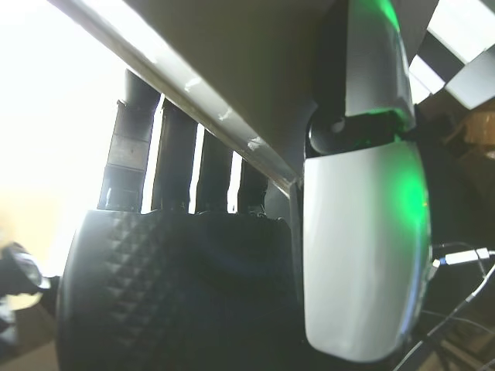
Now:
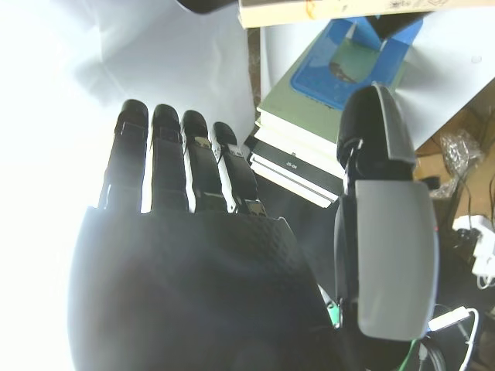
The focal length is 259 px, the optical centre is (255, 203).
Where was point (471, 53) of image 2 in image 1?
out of view
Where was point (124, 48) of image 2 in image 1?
out of view
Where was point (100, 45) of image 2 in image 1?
out of view
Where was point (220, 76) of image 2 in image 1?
out of view
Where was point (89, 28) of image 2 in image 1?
out of view
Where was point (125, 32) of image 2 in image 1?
out of view
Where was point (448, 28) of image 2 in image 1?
out of view
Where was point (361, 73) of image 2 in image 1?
out of view
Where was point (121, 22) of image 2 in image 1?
out of view
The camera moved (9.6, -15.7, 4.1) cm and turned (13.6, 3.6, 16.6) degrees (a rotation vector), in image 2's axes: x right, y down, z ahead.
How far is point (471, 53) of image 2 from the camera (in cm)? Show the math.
In image 1: out of view, so can't triangulate
Depth by eye ≈ 37.2 cm
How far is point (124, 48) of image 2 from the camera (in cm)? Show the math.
In image 1: out of view, so can't triangulate
Depth by eye ≈ 31.6 cm
